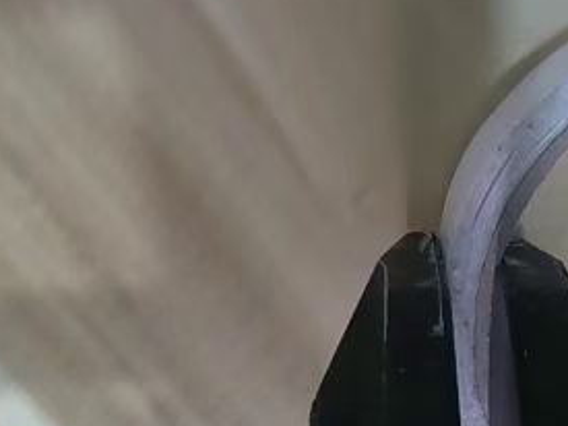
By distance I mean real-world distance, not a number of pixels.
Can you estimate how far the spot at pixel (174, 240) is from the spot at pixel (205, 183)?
About 0.01 meters, straight-line.
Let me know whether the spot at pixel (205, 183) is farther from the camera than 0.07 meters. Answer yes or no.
yes
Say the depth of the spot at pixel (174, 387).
I'd say 0.13 meters.
